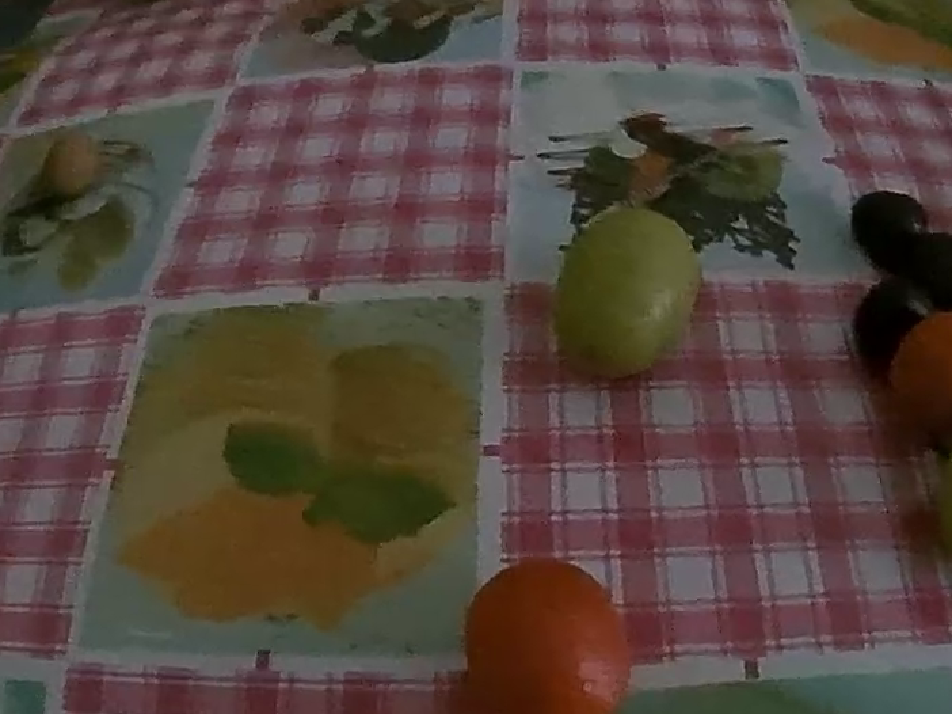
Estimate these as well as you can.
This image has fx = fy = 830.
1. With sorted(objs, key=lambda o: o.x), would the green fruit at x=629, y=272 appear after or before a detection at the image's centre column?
After
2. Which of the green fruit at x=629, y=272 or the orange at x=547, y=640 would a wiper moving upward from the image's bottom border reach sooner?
The orange
